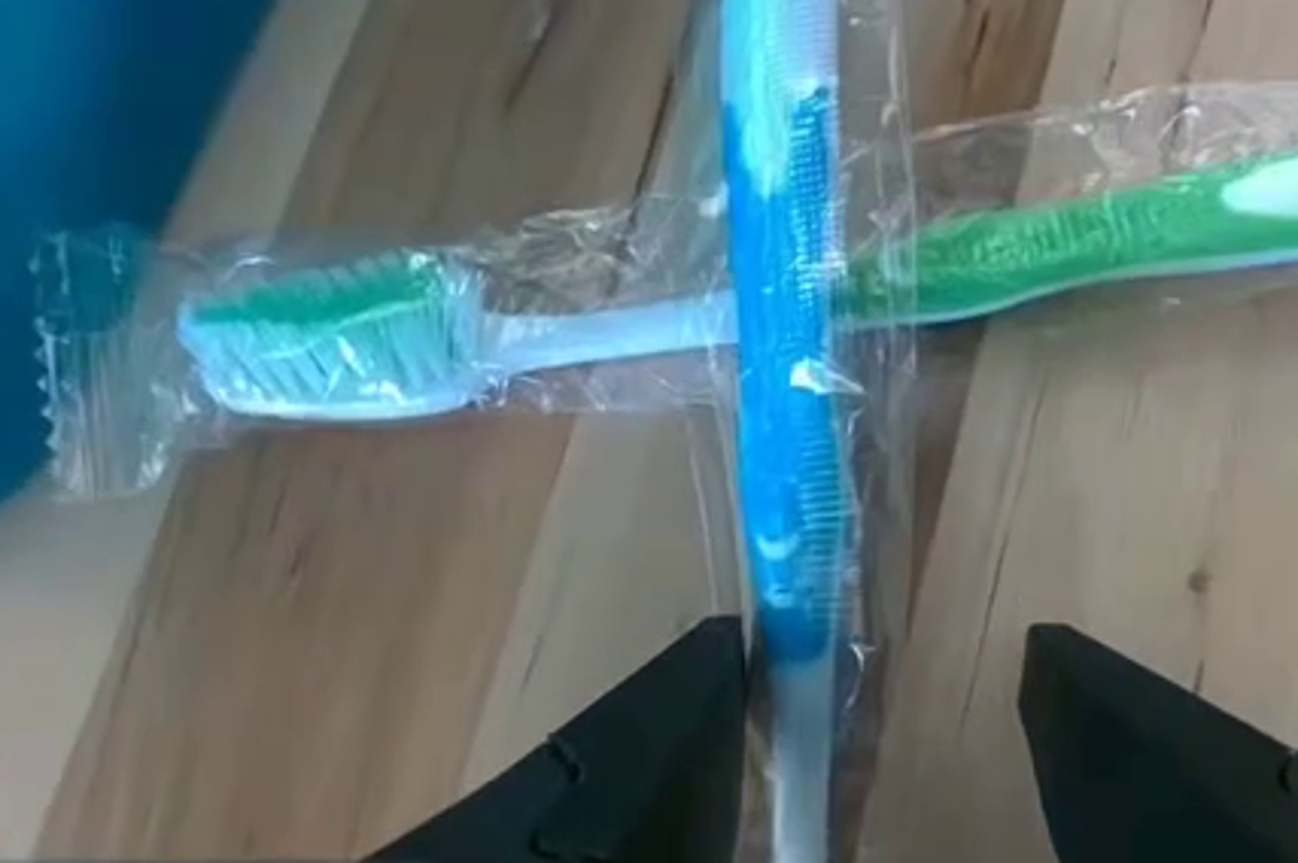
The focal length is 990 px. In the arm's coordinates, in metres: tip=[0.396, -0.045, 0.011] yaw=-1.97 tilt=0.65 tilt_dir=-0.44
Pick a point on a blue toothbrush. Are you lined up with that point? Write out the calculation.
Blue toothbrush: at (773, 132)
Going straight down, the gripper lands at: (887, 681)
Error right in the picture ≈ -0.013 m
Error up in the picture ≈ 0.053 m
Picture right, in the arm's axes = (cos(yaw), sin(yaw)) = (cos(-1.97), sin(-1.97)) = (-0.389, -0.921)
Picture up, in the arm's axes = (-sin(yaw), cos(yaw)) = (0.921, -0.389)
Move = error right × picture right + error up × picture up = -0.013 × (-0.389, -0.921) + 0.053 × (0.921, -0.389) = (0.054, -0.009) m
New position = tip + move = (0.396, -0.045) + (0.054, -0.009) = (0.450, -0.054) m
Length of the move = √(0.054² + (-0.009)²) = 0.055 m
Lined up (within 0.02 m)? 0.055 ≥ 0.02, so no
